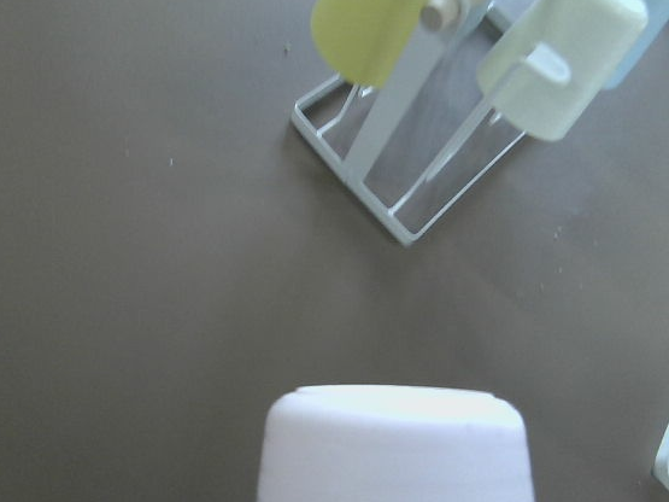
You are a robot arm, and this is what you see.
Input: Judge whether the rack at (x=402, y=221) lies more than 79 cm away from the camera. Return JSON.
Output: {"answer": false}
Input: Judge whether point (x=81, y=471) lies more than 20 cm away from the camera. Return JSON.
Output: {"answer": true}
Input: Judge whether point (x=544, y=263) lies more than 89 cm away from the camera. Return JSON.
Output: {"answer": false}
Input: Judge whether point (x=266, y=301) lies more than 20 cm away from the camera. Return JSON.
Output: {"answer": true}
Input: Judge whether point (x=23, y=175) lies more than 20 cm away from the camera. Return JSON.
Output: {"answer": true}
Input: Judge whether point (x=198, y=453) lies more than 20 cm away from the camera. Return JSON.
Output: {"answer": true}
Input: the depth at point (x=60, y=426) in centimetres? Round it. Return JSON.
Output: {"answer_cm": 34}
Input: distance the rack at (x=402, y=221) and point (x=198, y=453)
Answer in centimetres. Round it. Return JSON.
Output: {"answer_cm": 24}
